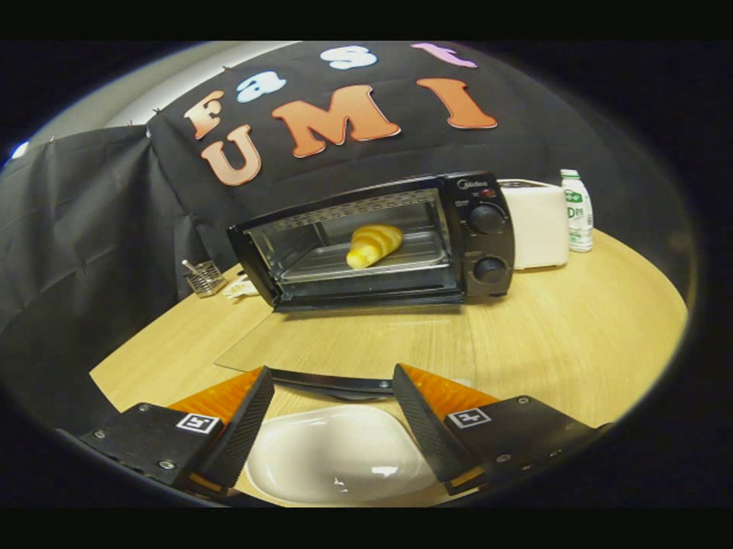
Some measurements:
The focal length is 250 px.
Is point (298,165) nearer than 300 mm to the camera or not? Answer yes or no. No.
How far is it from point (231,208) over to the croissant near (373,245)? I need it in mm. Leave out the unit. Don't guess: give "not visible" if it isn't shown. 839
